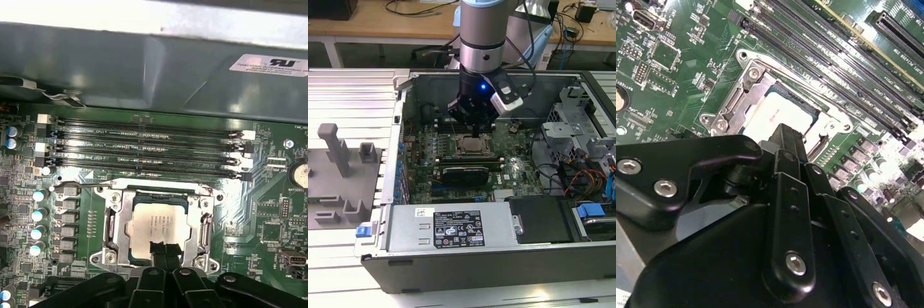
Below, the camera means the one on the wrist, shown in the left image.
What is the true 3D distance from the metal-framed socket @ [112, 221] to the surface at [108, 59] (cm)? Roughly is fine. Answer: That's roughly 13 cm.
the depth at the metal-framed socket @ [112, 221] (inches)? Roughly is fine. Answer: Depth: 8 in.
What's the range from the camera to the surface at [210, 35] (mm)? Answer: It's roughly 51 mm from the lens.
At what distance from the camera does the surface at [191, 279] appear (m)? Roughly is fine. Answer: Around 0.11 m.
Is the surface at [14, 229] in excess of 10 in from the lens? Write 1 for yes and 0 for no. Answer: 0
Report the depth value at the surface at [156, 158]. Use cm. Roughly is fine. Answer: It's about 20 cm away.
